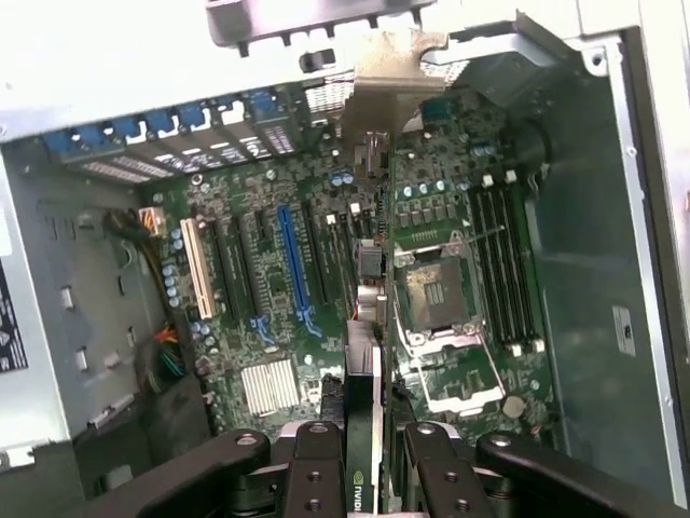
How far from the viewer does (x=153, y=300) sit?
0.360 m

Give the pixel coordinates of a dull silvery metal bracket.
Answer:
[383, 89]

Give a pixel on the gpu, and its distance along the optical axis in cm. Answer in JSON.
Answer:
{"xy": [364, 426], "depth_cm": 12.7}

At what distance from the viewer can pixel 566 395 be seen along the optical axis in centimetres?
36.3

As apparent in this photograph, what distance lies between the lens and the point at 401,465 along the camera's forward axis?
0.350 ft

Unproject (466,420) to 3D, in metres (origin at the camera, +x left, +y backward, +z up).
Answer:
(-0.110, -0.381, -0.141)

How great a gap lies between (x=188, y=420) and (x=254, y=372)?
0.068m

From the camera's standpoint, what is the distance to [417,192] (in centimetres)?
36.9

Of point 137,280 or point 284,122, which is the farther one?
point 137,280

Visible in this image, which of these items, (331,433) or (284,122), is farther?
(284,122)

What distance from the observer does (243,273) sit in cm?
36.4

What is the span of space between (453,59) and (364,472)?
21.1 centimetres

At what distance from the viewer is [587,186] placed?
26.7 centimetres

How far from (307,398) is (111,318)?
17.4cm

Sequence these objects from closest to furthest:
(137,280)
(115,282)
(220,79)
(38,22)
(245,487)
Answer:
(245,487)
(220,79)
(115,282)
(137,280)
(38,22)

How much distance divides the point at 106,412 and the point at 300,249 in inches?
7.36

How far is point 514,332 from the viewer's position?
1.229ft

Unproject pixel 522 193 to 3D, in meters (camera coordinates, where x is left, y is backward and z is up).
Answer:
(-0.155, -0.367, 0.061)

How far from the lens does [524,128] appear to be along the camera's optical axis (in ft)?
1.121
